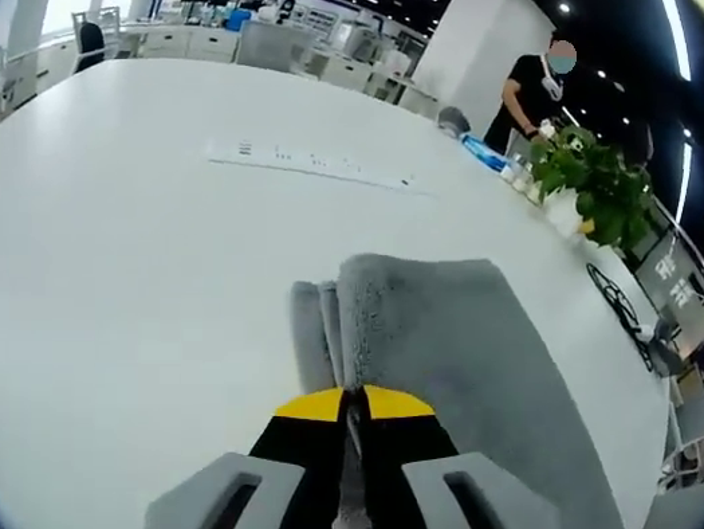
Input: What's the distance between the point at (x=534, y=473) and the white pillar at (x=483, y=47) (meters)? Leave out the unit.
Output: 3.190
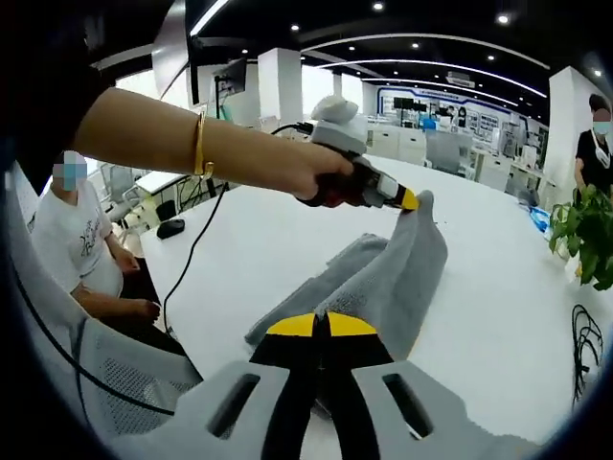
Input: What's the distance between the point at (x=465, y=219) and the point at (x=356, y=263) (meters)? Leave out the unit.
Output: 0.408
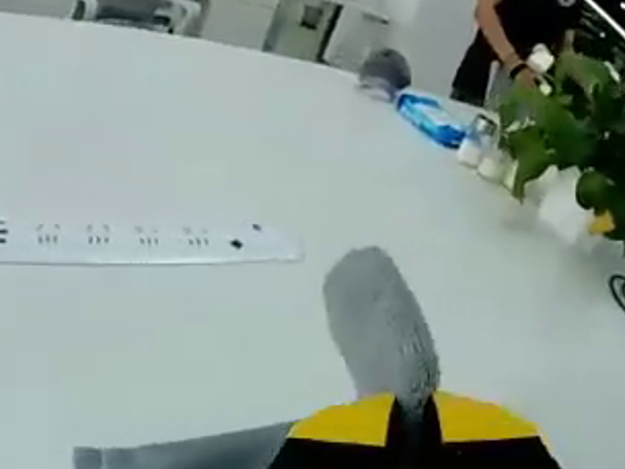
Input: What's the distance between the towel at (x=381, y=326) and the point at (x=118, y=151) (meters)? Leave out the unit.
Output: 0.353
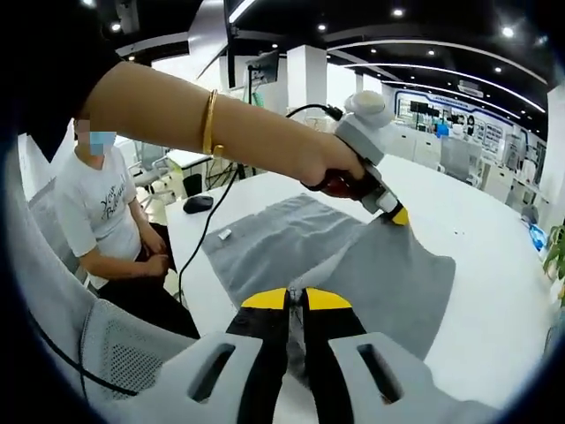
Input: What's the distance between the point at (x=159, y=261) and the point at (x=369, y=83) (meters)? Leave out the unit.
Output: 7.276
